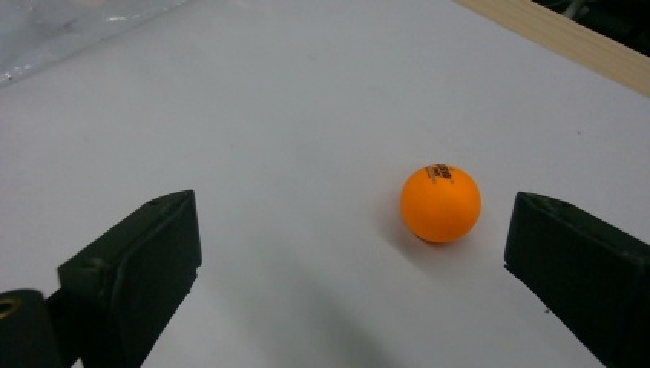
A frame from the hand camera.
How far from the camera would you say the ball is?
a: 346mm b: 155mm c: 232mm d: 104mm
b: 155mm

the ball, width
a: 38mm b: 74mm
a: 38mm

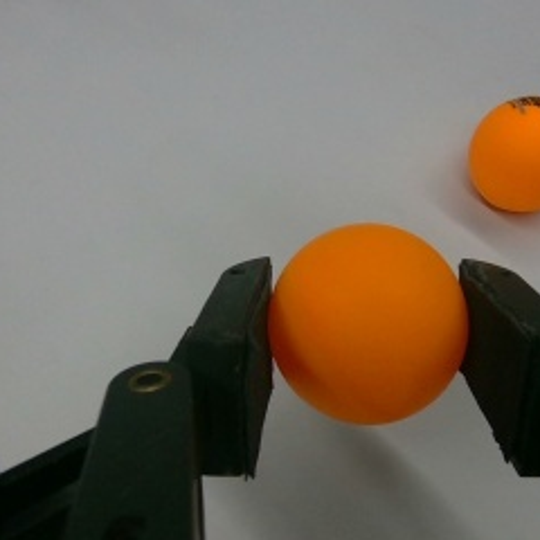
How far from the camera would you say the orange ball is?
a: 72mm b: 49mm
a: 72mm

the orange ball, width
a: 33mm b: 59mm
a: 33mm

